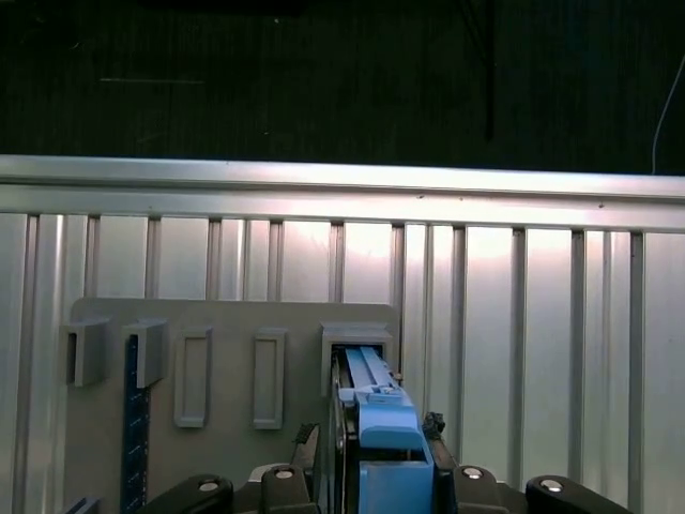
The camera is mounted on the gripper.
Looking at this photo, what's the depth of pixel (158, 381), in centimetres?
26.2 cm
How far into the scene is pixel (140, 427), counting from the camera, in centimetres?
25.1 cm
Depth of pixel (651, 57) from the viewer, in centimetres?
112.6 cm
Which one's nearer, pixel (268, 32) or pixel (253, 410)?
Pixel (253, 410)
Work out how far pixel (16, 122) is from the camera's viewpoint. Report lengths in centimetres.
107.8 cm
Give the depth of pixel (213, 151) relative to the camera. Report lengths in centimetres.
107.9 cm
